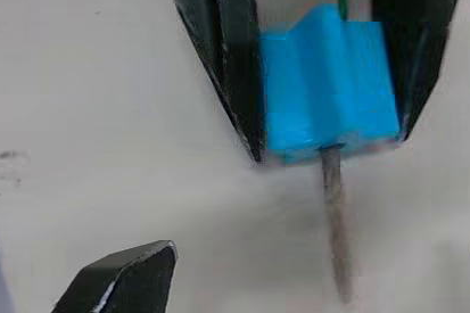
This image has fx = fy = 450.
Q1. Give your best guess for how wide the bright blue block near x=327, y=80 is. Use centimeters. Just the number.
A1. 3.1

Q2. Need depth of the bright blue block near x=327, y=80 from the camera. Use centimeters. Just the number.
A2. 10.2

